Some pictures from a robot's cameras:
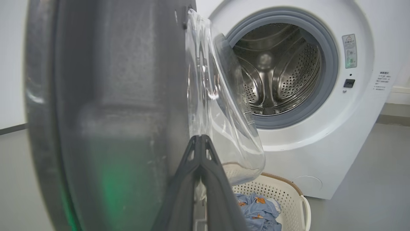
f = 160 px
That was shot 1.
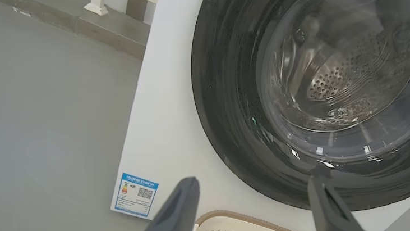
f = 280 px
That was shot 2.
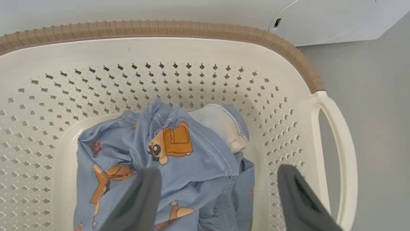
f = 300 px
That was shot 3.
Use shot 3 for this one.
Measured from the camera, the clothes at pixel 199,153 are 25 centimetres away.
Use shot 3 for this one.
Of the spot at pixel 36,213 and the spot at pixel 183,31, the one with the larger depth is the spot at pixel 36,213.
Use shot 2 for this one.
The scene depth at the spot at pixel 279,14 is 36 centimetres.
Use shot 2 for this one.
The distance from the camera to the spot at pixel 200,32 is 37 centimetres.
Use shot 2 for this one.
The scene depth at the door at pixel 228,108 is 41 centimetres.
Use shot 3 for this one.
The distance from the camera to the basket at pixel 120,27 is 25 centimetres.
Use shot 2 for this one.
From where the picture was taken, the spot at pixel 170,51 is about 40 centimetres away.
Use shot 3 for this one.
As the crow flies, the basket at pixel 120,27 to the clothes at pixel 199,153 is 12 centimetres.
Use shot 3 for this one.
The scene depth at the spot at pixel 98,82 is 29 centimetres.
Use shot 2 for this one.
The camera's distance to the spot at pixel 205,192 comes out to 54 centimetres.
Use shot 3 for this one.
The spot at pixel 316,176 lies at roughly 23 centimetres from the camera.
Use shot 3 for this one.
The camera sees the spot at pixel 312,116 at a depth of 23 centimetres.
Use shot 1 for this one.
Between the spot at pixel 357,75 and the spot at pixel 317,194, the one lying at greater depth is the spot at pixel 317,194.
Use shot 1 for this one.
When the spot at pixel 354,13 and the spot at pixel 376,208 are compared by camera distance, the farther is the spot at pixel 376,208.
